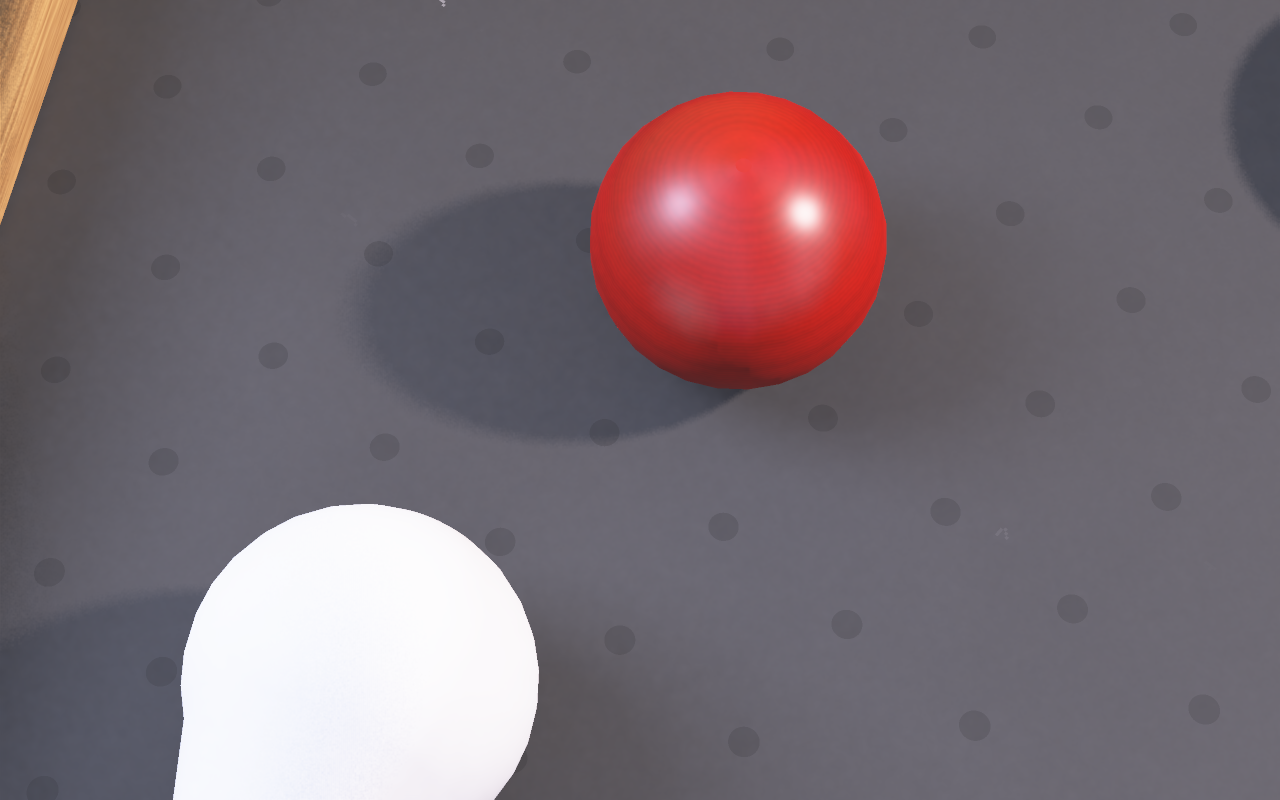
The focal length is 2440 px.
Find the real distance, not the image one, between point 388,787 and the ball located at 738,240. Tell me briefly. -> 3.4 inches or so.
what is distance between point 154,551 and point 631,309
Tell me briefly. -> Around 3.1 inches.
the camera and the ball located at 738,240 less than 20 inches apart? -> yes
need distance point 423,606 to point 353,581
Tell me briefly. -> Approximately 0.4 inches.
Relative to the camera, is point 353,581 farther off than point 154,551? -> no
